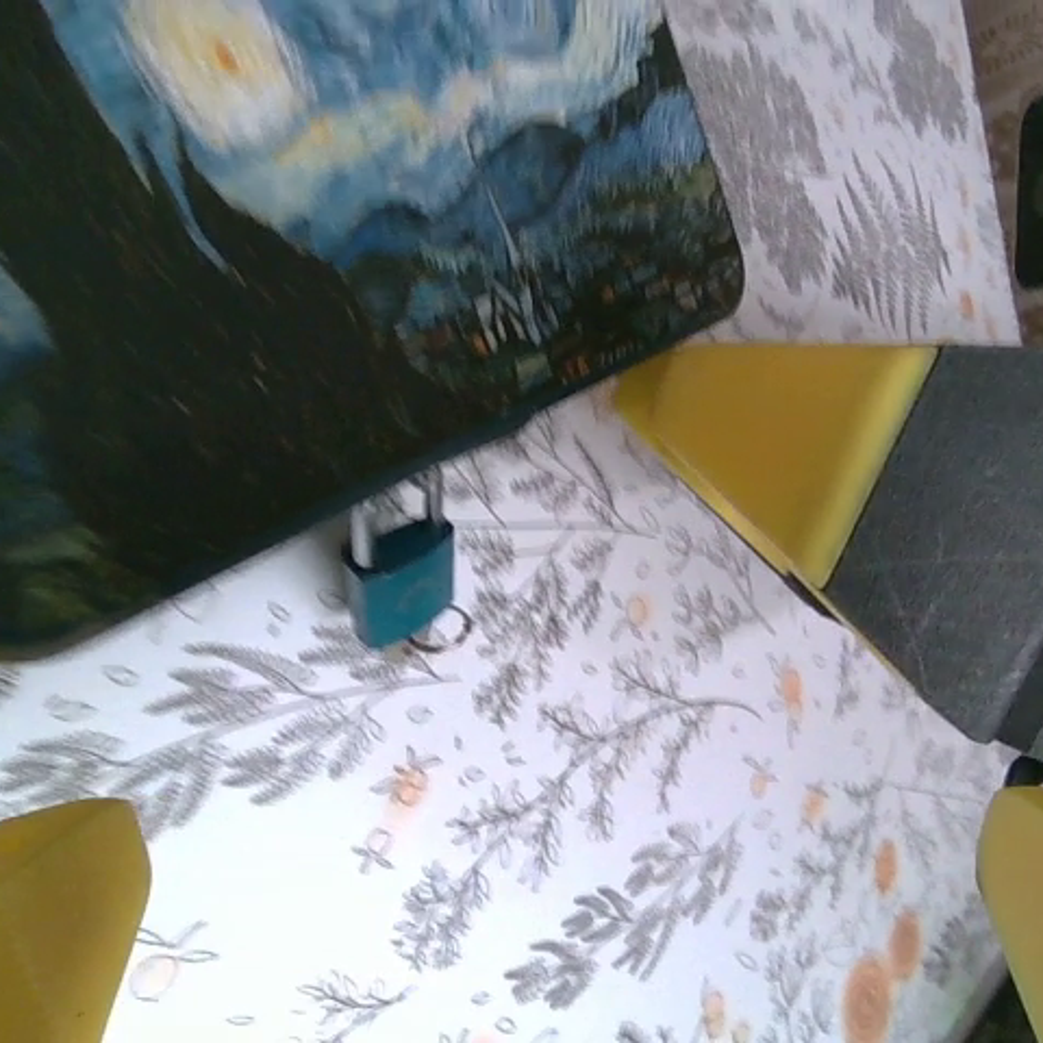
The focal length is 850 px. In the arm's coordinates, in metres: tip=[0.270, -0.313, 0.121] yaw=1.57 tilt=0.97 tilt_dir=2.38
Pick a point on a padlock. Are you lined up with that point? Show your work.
Padlock: at (400, 579)
Going straight down, the gripper lands at: (186, 769)
Offset right in the picture ≈ 0.032 m
Offset up in the picture ≈ 0.038 m
Picture right, in the arm's axes = (cos(yaw), sin(yaw)) = (cos(1.57), sin(1.57)) = (0.001, 1.000)
Picture up, in the arm's axes = (-sin(yaw), cos(yaw)) = (-1.000, 0.001)
Move = offset right × picture right + offset up × picture up = 0.032 × (0.001, 1.000) + 0.038 × (-1.000, 0.001) = (-0.038, 0.032) m
Target = tip + move = (0.270, -0.313) + (-0.038, 0.032) = (0.232, -0.281) m
Distance to move = √((-0.038)² + 0.032²) = 0.050 m
Lined up (within 0.02 m)? 0.050 ≥ 0.02, so no
